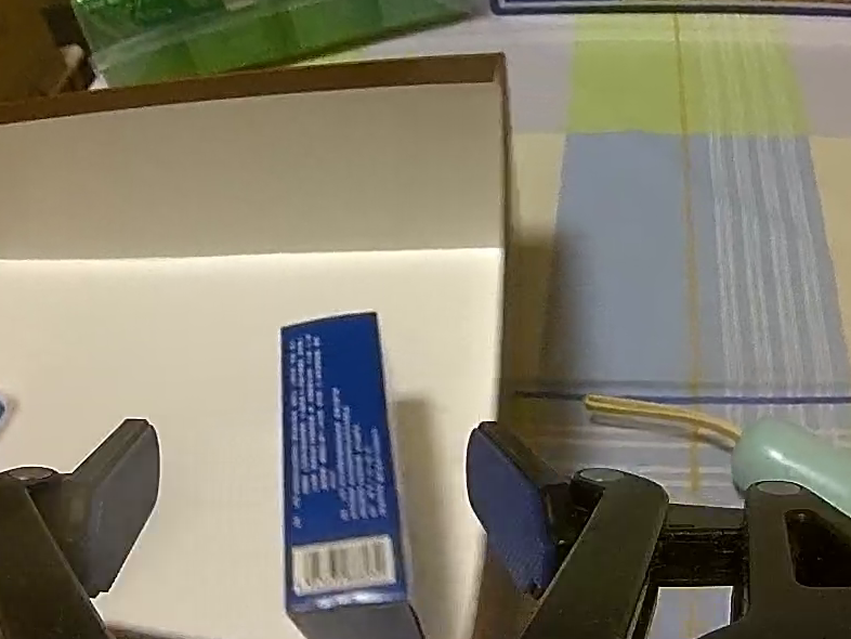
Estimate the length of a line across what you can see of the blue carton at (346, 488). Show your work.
Actual size ~ 3.9 cm
Opposite edges: (283, 497), (398, 482)
Size in the image = sqrt((398 - 283)**2 + (497 - 482)**2) = 116 px
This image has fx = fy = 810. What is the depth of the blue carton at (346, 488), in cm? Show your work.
Distance from the camera = focal length * actual size / size in the image = 810 * 3.9 / 116 = 27.2 cm
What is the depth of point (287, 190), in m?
0.398
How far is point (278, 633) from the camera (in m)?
0.290
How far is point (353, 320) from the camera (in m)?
0.310
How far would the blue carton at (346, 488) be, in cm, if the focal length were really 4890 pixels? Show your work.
Distance from the camera = focal length * actual size / size in the image = 4890 * 3.9 / 116 = 164.4 cm
